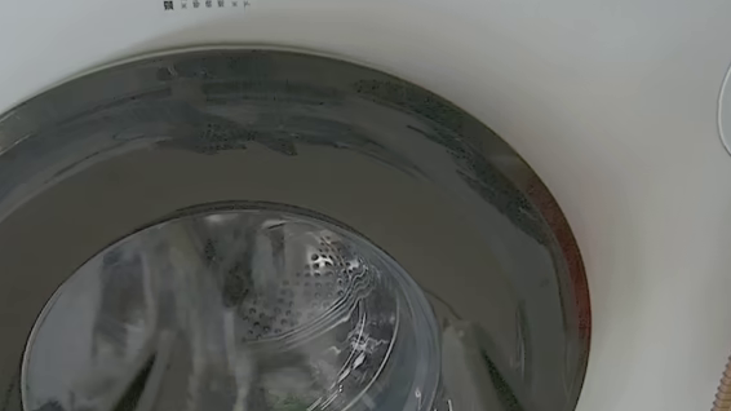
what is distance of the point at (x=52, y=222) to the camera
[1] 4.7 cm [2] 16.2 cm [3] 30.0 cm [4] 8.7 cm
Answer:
[3]
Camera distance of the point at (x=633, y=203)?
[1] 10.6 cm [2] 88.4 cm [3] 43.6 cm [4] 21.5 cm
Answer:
[3]
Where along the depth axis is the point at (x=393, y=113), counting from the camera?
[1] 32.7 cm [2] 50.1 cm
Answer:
[1]
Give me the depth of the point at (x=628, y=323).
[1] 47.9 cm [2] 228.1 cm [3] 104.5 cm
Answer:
[1]
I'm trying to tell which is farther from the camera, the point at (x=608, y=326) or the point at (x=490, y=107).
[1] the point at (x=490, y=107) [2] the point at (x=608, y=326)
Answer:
[2]
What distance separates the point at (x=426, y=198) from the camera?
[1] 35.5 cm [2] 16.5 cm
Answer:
[1]
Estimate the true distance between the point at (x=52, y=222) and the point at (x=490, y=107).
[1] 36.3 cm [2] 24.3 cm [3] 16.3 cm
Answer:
[2]
